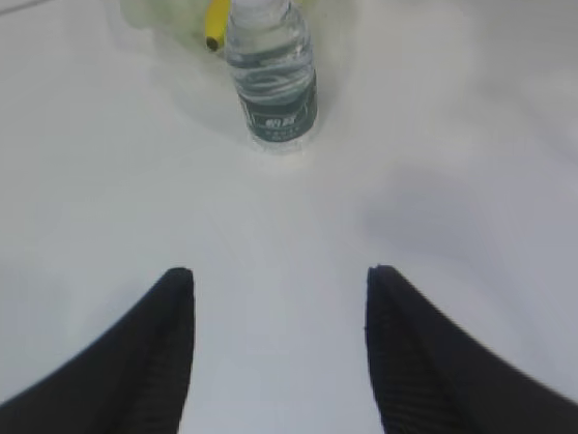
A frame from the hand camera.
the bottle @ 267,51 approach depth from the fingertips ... 0.221 metres
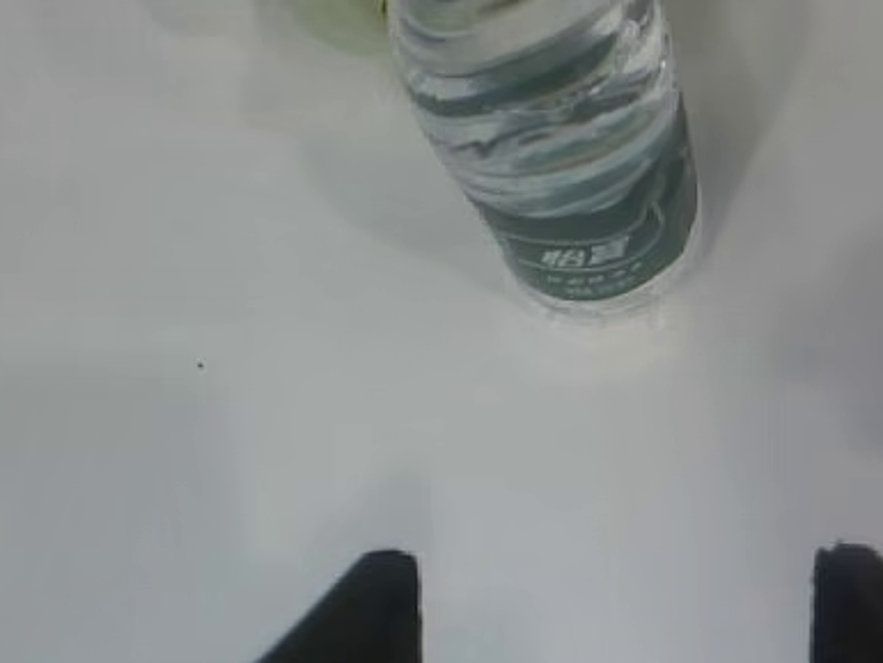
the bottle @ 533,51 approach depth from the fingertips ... 0.125 metres
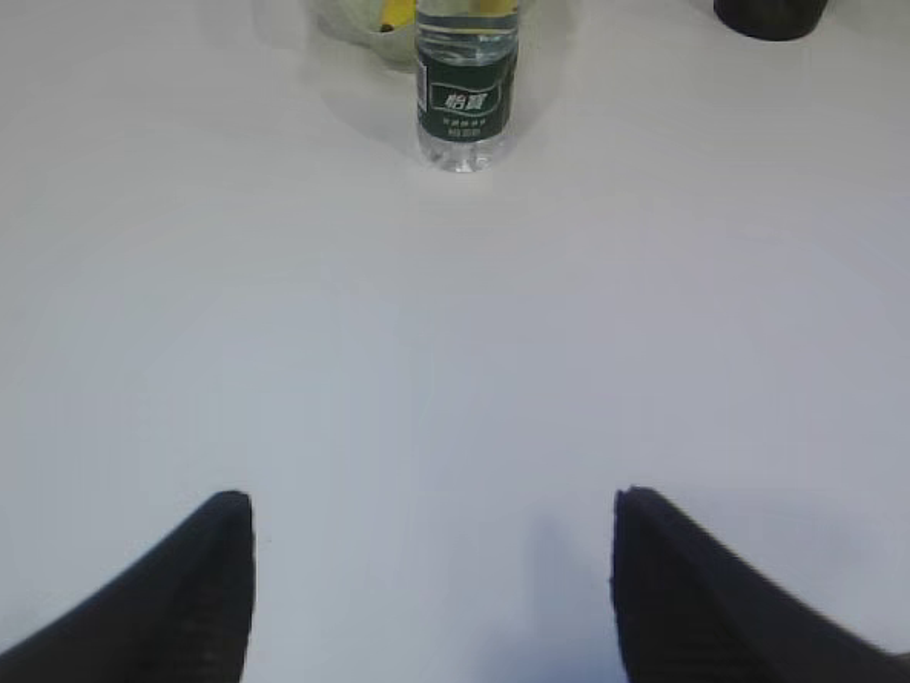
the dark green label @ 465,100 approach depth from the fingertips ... 0.362 metres
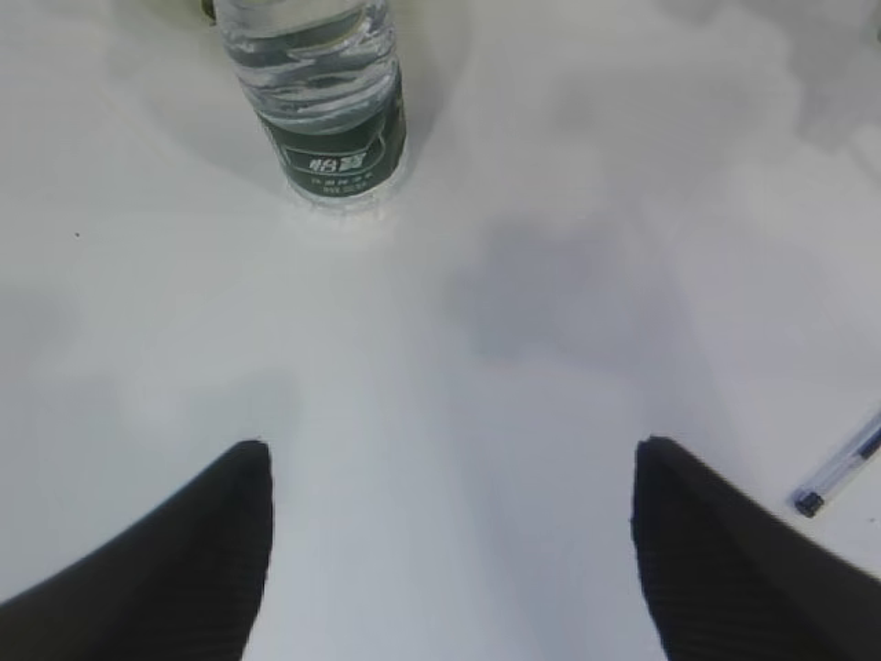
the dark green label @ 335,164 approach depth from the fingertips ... 0.179 metres
